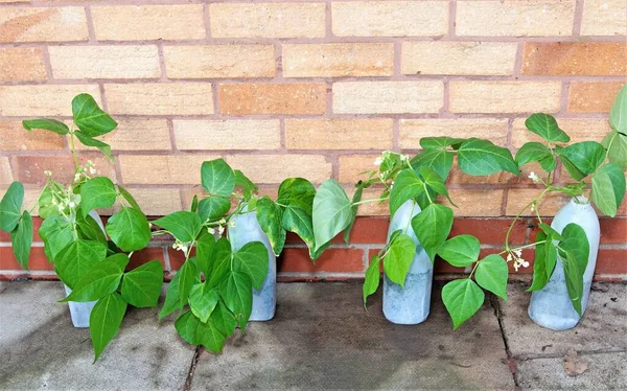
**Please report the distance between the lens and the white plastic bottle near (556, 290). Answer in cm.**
178.7 centimetres from the camera.

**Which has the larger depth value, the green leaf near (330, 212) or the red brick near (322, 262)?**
The red brick is more distant.

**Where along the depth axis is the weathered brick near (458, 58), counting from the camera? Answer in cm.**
Roughly 176.9 centimetres from the viewpoint.

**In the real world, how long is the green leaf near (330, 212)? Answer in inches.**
Somewhere around 4.7 inches.

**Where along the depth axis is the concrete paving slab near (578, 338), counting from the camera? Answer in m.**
1.787 metres, roughly.

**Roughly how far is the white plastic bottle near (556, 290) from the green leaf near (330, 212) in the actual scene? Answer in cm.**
Around 45.2 centimetres.

